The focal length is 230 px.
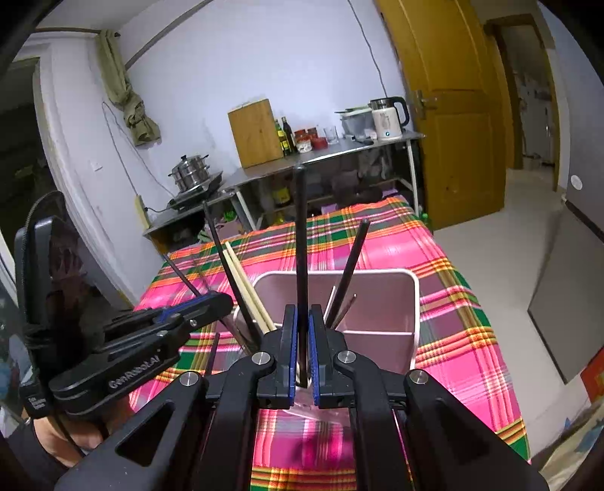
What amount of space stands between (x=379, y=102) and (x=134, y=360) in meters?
1.326

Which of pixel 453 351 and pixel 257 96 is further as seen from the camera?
pixel 257 96

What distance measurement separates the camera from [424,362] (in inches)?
8.67

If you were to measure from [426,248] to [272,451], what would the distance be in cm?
38.5

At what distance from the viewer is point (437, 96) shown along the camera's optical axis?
96.2cm

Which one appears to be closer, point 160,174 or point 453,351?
point 453,351

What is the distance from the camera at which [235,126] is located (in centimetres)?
139.9

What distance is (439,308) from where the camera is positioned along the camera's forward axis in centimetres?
26.4

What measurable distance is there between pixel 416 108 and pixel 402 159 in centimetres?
39.5

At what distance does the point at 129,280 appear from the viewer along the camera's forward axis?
3.859 ft

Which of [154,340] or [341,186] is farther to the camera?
[341,186]

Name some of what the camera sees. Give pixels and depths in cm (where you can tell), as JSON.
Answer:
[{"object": "pink divided utensil holder", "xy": [413, 298], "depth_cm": 15.4}, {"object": "black chopstick", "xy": [301, 242]}]

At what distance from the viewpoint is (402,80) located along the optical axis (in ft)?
3.929

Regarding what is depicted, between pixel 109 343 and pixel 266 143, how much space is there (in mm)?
1556

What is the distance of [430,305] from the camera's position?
10.85 inches

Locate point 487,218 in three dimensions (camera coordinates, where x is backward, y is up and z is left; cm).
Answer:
(-137.0, 27.6, -147.5)

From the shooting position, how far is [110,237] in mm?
1042

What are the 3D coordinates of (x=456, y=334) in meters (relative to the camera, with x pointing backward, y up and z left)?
(-0.224, -0.099, -0.191)
